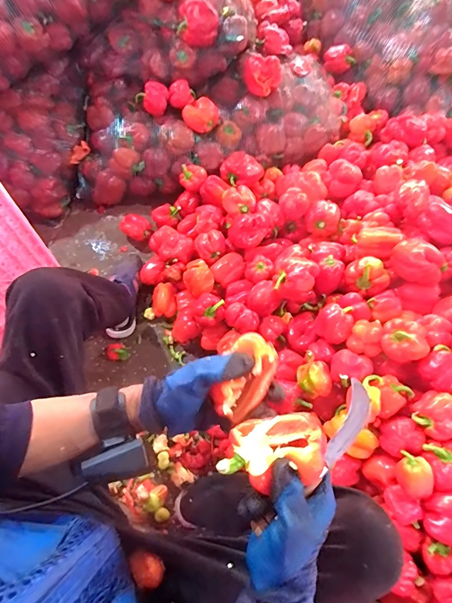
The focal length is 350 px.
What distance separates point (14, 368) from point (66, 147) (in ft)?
2.58

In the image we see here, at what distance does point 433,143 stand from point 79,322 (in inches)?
47.80

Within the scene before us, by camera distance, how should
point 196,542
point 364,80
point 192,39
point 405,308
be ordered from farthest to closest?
point 364,80 > point 192,39 > point 405,308 > point 196,542

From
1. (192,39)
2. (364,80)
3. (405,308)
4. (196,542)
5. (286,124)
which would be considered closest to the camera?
(196,542)

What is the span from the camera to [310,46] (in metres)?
1.22

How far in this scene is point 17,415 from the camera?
0.35 meters

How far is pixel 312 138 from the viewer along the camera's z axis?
1060mm

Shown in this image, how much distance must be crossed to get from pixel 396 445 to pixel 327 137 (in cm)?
87.8

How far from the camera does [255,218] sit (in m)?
0.85

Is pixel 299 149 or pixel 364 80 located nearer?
pixel 299 149

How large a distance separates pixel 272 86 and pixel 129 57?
41.2 centimetres

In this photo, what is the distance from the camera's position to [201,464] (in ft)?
2.46

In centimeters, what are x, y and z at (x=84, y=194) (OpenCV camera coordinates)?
(-41.9, -31.9, 103.7)

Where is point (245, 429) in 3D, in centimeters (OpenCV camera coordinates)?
(2.0, 13.3, 36.4)

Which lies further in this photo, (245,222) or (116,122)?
(116,122)

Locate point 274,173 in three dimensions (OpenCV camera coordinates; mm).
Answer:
(149, -390, 1069)

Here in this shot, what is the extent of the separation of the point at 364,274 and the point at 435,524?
0.47m

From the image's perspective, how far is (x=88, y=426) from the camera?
0.37 meters

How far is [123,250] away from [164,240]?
0.18 m

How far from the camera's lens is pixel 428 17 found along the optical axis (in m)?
1.10

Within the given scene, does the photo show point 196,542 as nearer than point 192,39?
Yes

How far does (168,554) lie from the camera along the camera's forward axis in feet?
1.43

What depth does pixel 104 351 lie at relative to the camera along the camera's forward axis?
2.926 feet
